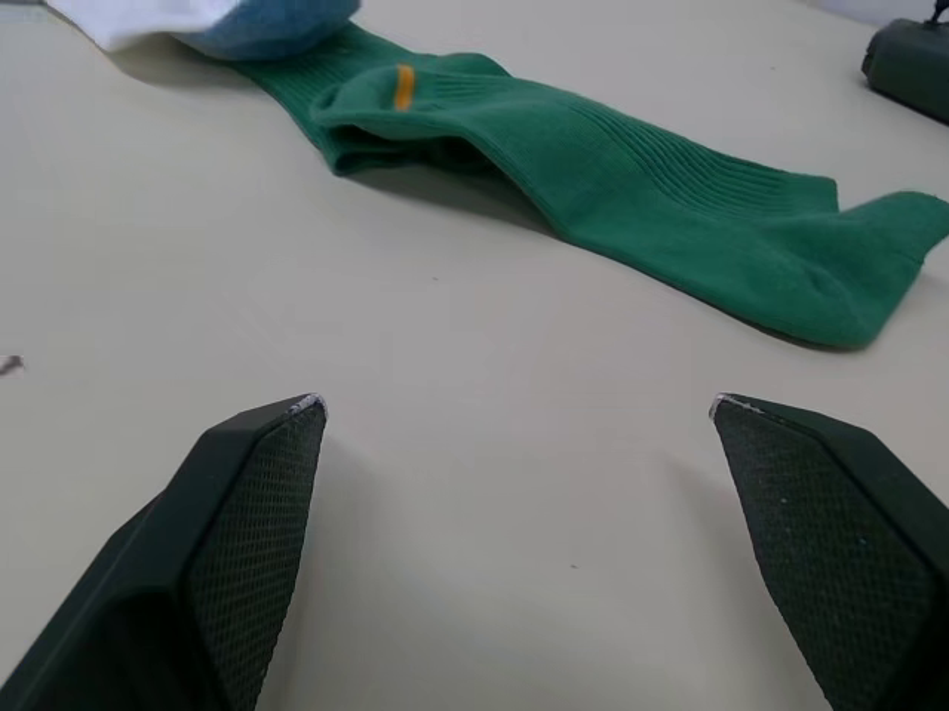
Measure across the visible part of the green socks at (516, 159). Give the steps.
Actual span ~ 24.3 cm
Edges: (247, 76), (912, 283)
Span in pixels = sqrt((912 - 247)**2 + (283 - 76)**2) = 696 px
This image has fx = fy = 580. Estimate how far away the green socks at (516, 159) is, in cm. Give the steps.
Depth = focal length * actual span / span in pixels = 580 * 24.3 / 696 = 20.2 cm
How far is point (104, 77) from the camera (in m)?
0.214
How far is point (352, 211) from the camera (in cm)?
18.0
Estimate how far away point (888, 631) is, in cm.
6.1
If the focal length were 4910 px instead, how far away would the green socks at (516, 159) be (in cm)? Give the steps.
Depth = focal length * actual span / span in pixels = 4910 * 24.3 / 696 = 171.4 cm
